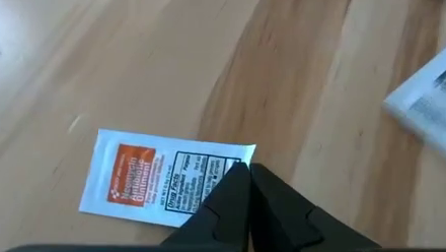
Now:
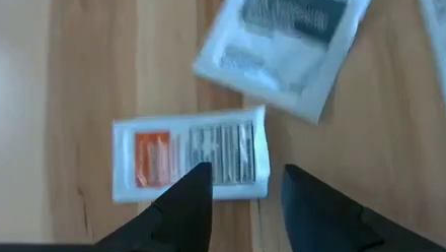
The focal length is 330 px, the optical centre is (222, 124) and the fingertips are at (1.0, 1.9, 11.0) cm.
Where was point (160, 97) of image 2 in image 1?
[342, 113]
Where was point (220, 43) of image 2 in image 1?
[414, 93]
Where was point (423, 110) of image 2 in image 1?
out of view
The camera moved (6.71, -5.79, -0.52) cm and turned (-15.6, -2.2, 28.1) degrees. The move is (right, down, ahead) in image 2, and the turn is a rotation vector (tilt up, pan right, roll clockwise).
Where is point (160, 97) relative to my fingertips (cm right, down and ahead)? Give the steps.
Same point in image 1: (342, 113)
Lens distortion: small
Without the rotation = (342, 113) rotated by (15.6, 2.2, -28.1) degrees = (321, -42)
Shift in x = 321 − 160 = 161 px
Pixels from centre = 321 − 222 = 99 px
Depth = (focal length × move right − pixels from centre × move ahead) ÷ shift = (330 × 6.71 − 99 × (-0.52)) ÷ 161 = (2214.3 − (-51.48)) ÷ 161 = 2265.78 ÷ 161 = 14.1 cm
Right of the camera = (x − centre x) × depth ÷ focal length = (160 − 222) × 14.1 ÷ 330 = -2.6 cm
Down from the camera = (y − centre y) × depth ÷ focal length = (97 − 124) × 14.1 ÷ 330 = -1.2 cm
From the fingertips = (right, down, depth) − fingertips = (-2.6, -1.2, 14.1) − (1.0, 1.9, 11.0) = (-3.6, -3.1, 3.1) cm
Between the fingers? no
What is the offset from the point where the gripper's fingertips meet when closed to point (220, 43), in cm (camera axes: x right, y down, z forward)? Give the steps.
Same point in image 1: (414, 93)
Lens distortion: small
Without the rotation = (414, 93) rotated by (15.6, 2.2, -28.1) degrees = (387, -106)
Shift in x = 387 − 220 = 167 px
Pixels from centre = 387 − 222 = 165 px
Depth = (focal length × move right − pixels from centre × move ahead) ÷ shift = (330 × 6.71 − 165 × (-0.52)) ÷ 167 = (2214.3 − (-85.8)) ÷ 167 = 2300.1 ÷ 167 = 13.8 cm
Right of the camera = (x − centre x) × depth ÷ focal length = (220 − 222) × 13.8 ÷ 330 = -0.1 cm
Down from the camera = (y − centre y) × depth ÷ focal length = (43 − 124) × 13.8 ÷ 330 = -3.4 cm
From the fingertips = (right, down, depth) − fingertips = (-0.1, -3.4, 13.8) − (1.0, 1.9, 11.0) = (-1.1, -5.3, 2.8) cm
Between the fingers? no
